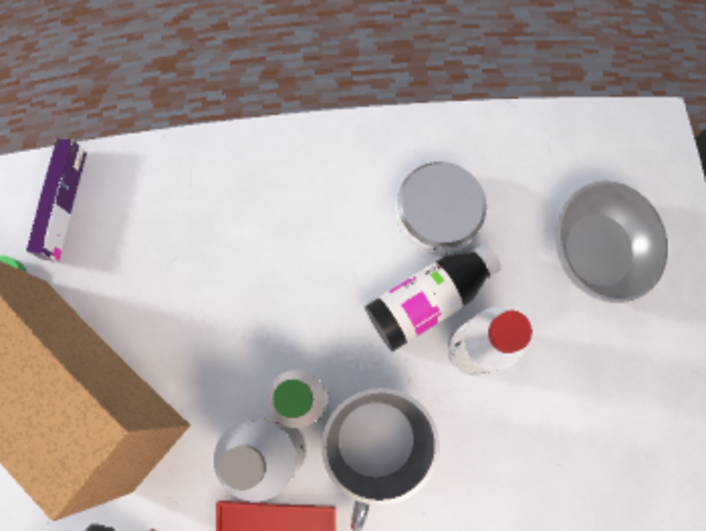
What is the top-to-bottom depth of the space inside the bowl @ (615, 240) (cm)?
3.7cm
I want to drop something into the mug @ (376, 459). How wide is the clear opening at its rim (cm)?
8.4cm
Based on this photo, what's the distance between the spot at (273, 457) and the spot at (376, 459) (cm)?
15.6cm
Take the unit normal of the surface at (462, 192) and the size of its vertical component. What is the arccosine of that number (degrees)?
0°
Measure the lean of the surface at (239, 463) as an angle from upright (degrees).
90°
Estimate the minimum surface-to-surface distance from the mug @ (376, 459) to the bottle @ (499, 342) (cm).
5.4cm
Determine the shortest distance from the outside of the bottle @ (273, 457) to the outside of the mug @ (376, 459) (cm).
1.9cm
